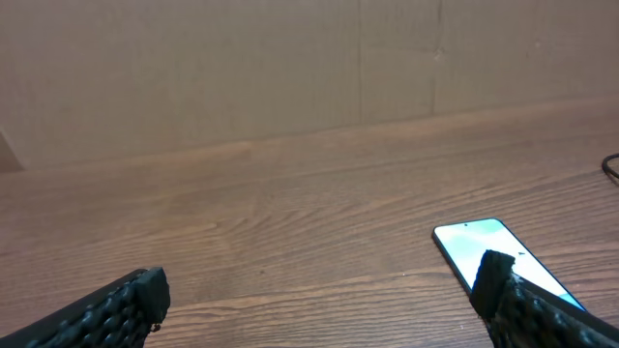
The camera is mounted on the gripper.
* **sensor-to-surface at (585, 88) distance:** 63.0 cm
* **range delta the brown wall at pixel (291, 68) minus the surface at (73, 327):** 49.8 cm
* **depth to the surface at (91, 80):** 53.8 cm
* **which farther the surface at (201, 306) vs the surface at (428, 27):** The surface at (428, 27)
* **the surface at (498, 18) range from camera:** 55.5 cm
